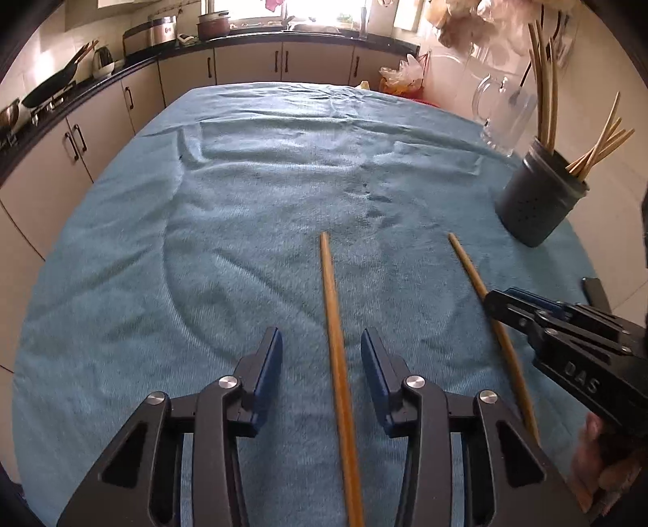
**Question:** Between the blue towel located at (202, 243) and the point at (264, 198), which is further from where the shot was taken?
1. the point at (264, 198)
2. the blue towel located at (202, 243)
**Answer:** 1

**Question:** Compute the depth of the point at (207, 159) in camera coordinates.
1. 33.8 centimeters
2. 21.1 centimeters
**Answer:** 2

**Question:** The point at (341, 67) is how far from the camera?
1. 302.5 centimeters
2. 99.1 centimeters
3. 173.2 centimeters
**Answer:** 2

